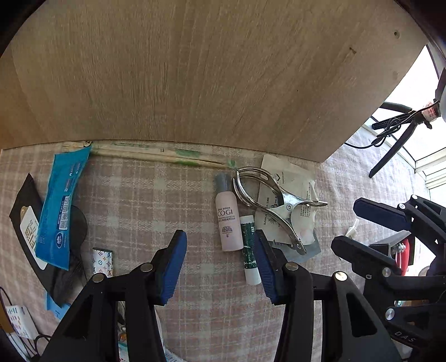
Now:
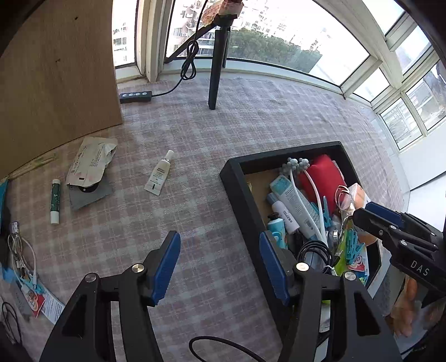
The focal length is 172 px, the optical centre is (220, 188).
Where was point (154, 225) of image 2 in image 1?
hidden
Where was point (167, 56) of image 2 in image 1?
hidden
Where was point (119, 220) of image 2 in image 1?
hidden
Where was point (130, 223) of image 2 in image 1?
hidden
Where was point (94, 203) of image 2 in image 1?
hidden
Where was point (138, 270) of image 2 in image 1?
on the gripper
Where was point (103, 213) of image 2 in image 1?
hidden
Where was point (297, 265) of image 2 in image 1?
on the gripper
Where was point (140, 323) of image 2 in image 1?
on the gripper
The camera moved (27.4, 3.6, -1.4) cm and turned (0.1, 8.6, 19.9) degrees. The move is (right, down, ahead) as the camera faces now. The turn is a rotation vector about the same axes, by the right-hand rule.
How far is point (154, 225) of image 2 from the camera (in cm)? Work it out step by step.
Same point in image 1: hidden, so can't triangulate
Depth by eye ≈ 22.5 cm
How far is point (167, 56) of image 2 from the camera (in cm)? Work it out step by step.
Same point in image 1: hidden, so can't triangulate
Depth by eye ≈ 29.4 cm
